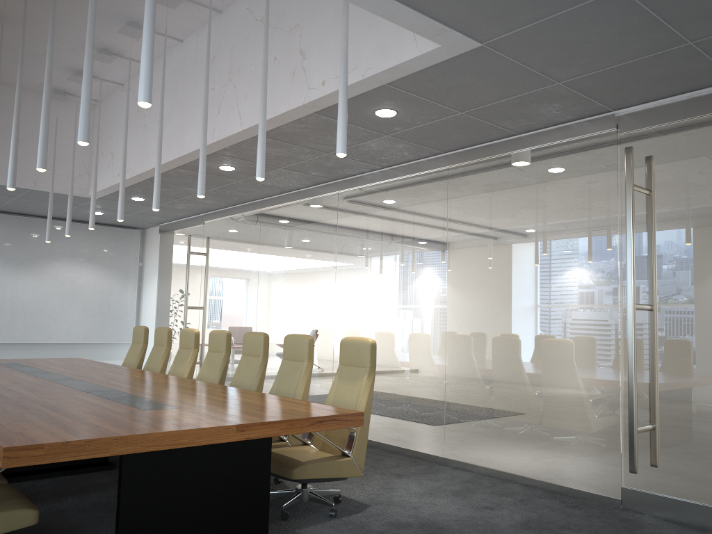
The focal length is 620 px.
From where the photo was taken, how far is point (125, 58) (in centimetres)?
825

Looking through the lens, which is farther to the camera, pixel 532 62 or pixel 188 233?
pixel 188 233

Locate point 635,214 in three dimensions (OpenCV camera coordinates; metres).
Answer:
(2.46, -0.46, 5.44)

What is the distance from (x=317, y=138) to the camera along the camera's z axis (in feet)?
21.9

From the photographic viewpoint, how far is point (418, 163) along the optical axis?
292 inches

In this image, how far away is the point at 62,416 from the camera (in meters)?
3.89

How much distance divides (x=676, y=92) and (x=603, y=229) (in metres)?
1.28

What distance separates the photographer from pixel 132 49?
802cm

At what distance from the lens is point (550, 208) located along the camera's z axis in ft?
19.8

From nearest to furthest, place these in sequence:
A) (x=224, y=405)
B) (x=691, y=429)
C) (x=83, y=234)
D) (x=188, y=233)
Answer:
1. (x=224, y=405)
2. (x=691, y=429)
3. (x=188, y=233)
4. (x=83, y=234)

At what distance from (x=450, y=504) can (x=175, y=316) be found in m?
8.28

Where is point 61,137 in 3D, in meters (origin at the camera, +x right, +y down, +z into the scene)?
(-4.70, -2.07, 9.85)

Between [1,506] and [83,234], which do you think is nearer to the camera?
[1,506]

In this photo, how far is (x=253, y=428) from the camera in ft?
12.6

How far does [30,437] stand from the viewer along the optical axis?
3185 mm

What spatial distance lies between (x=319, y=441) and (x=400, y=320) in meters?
2.41

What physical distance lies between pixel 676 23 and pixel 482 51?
125cm

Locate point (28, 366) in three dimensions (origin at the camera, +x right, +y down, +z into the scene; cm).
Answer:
(-403, 122, 759)

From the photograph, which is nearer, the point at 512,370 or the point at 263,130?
the point at 263,130

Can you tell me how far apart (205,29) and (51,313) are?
7690 millimetres

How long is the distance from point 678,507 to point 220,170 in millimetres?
6347

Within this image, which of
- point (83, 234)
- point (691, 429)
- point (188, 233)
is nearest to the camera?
point (691, 429)

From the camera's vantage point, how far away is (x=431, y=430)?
22.9 feet
